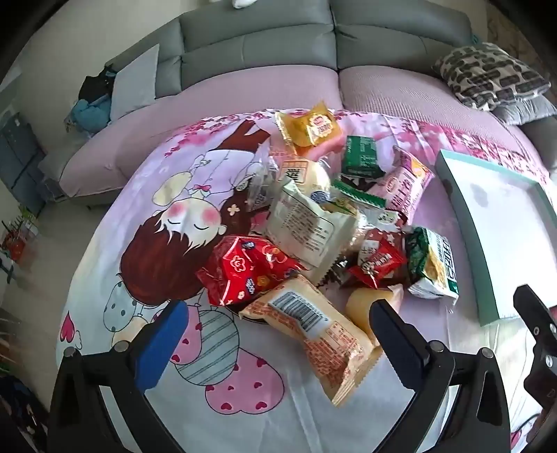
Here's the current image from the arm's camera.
**Question:** Which is nearest the camera out of the spot at pixel <141, 296> and the spot at pixel <340, 213>?
**Answer:** the spot at pixel <340, 213>

**Question:** Looking at this photo, what's the depth of the spot at pixel <312, 316>?
**Answer:** ~0.131 metres

**Question:** Need depth of the spot at pixel <160, 288> from the camera.
**Answer:** ~0.198 metres

**Question:** Could you check which is nearer to the camera, the spot at pixel <103, 326> or the spot at pixel <430, 259>?
**Answer:** the spot at pixel <430, 259>

